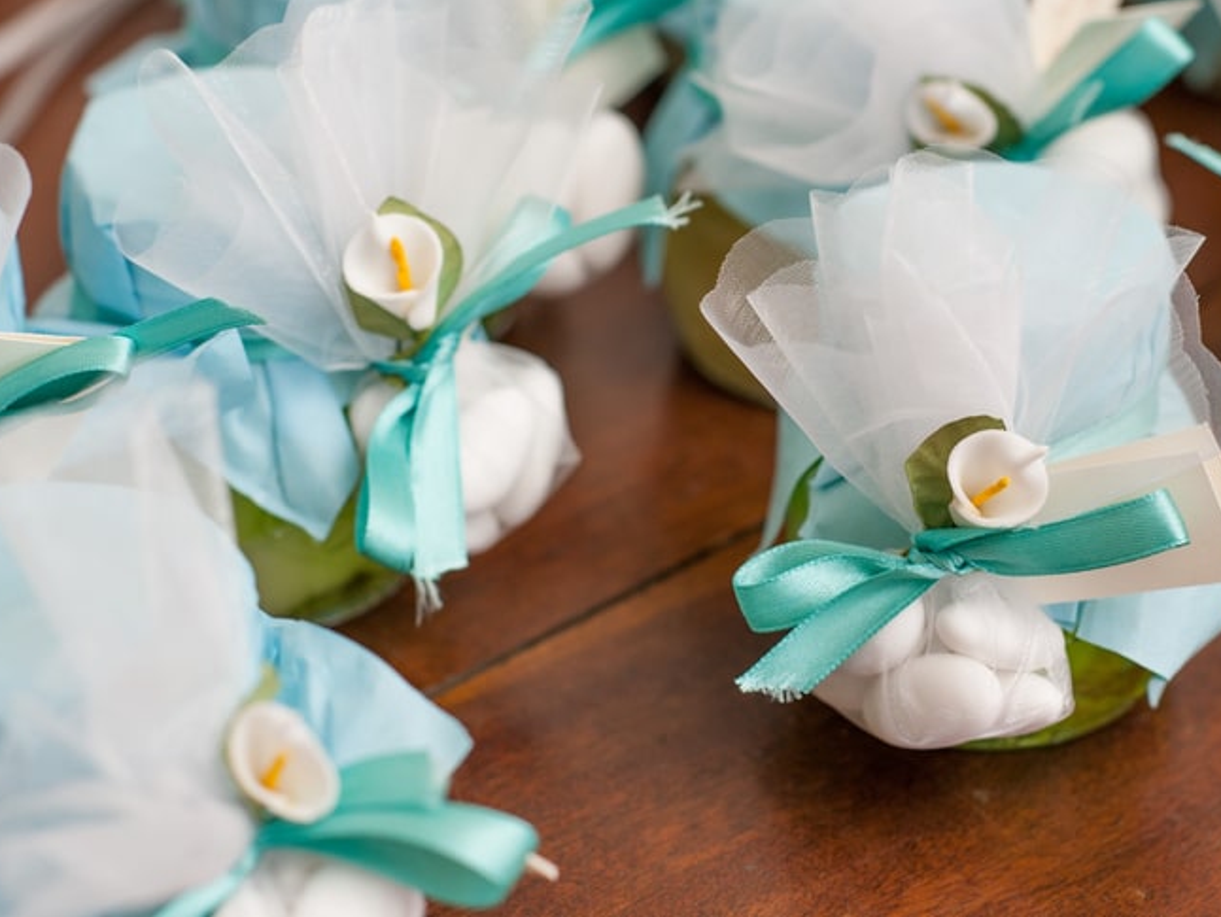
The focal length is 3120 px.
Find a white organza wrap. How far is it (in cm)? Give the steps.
Position in the image: (959, 352)
Endpoints: (947, 743), (987, 159)
Span in the image = √((987 - 947)² + (743 - 159)²) = 585 px
Physical span ≈ 9.3 cm
Distance = focal length × physical span / span in the image = 3120 × 9.3 / 585 = 49.6 cm
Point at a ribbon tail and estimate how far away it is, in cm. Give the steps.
Position in the image: (437, 481)
Endpoints: (433, 609), (437, 363)
Span in the image = √((437 - 433)² + (609 - 363)²) = 246 px
Physical span ≈ 4.1 cm
Distance = focal length × physical span / span in the image = 3120 × 4.1 / 246 = 52.0 cm
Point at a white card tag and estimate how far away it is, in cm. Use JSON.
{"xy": [1189, 496], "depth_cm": 49.7}
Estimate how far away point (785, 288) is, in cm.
50.0
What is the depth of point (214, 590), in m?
0.454
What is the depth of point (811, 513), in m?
0.522
